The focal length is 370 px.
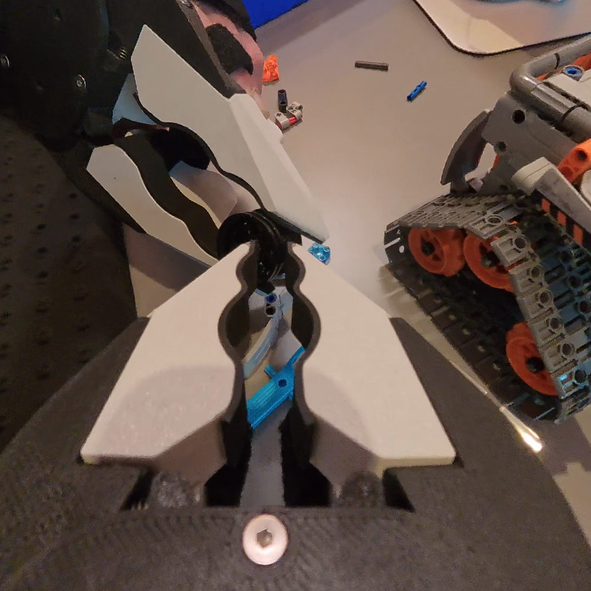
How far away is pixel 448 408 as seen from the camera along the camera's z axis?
75mm

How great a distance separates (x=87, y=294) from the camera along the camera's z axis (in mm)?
226

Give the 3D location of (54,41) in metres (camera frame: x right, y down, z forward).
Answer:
(-0.095, -0.100, 0.136)

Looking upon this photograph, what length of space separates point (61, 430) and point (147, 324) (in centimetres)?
3.0

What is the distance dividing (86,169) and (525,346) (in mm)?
230

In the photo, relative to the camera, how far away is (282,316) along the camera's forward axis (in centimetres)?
23.5

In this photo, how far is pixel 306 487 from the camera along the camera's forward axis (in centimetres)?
19.1

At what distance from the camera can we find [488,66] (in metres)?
0.340

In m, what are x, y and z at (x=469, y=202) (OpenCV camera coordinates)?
(0.087, -0.048, 0.195)

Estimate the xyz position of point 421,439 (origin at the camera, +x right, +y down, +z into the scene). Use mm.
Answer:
(22, 25, 69)

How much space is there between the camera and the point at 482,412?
75mm

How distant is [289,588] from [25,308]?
244 millimetres

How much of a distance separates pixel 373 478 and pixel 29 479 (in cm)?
5.5

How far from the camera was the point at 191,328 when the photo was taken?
0.089 m

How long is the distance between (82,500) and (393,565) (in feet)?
0.148

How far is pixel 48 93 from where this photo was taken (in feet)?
0.487

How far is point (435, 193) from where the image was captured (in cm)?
27.5
